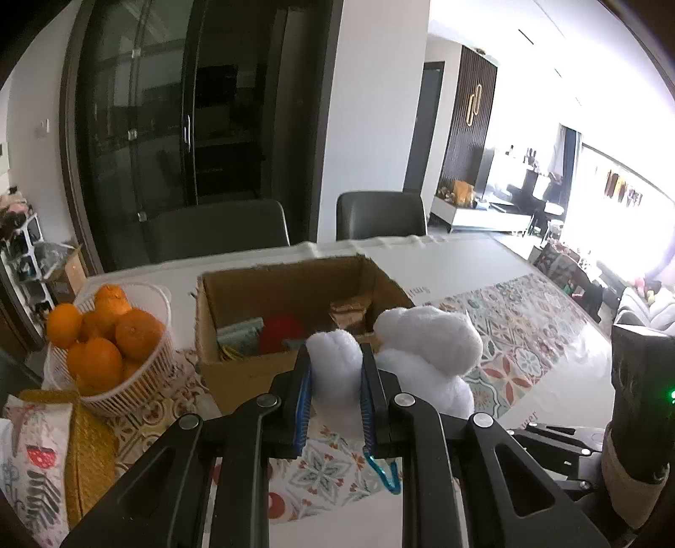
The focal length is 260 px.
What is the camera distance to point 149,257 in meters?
1.355

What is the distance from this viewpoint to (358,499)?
0.749 feet

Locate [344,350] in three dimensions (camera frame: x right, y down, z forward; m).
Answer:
(0.004, 0.025, 0.100)

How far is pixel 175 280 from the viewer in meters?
0.511

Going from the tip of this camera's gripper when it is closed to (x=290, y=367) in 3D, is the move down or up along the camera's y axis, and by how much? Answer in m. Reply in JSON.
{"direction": "down", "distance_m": 0.039}

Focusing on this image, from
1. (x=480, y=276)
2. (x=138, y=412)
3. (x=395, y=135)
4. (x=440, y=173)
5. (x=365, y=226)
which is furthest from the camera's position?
(x=440, y=173)

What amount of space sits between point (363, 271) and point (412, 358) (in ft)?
0.874

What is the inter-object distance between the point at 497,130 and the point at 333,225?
2.695 meters

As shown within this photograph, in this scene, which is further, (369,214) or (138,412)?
(369,214)

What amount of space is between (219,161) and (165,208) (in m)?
1.777

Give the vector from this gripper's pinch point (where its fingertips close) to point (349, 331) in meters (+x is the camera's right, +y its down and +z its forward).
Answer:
(0.021, 0.027, 0.224)

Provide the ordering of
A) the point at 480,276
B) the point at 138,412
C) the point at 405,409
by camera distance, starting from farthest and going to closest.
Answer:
the point at 480,276
the point at 138,412
the point at 405,409

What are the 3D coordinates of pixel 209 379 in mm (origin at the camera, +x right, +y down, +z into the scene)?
(-111, 83, 203)

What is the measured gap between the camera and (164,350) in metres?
0.305

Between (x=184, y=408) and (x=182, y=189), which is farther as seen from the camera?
(x=182, y=189)

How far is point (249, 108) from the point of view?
98.48 inches

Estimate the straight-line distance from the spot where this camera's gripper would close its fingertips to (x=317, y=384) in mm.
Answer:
31

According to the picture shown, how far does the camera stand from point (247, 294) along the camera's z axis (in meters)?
0.334

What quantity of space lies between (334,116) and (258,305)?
1286 millimetres

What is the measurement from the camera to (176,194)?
1.223 m

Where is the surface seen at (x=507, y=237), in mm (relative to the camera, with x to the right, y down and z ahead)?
(2453, -700, 3048)

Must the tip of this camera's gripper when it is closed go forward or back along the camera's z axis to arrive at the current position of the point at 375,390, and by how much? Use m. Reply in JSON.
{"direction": "back", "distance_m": 0.046}

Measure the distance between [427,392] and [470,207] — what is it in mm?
3006

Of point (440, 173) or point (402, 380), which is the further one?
point (440, 173)

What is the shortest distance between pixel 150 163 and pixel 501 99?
11.967ft

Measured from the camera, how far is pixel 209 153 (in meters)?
2.521

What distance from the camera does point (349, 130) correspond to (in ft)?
4.203
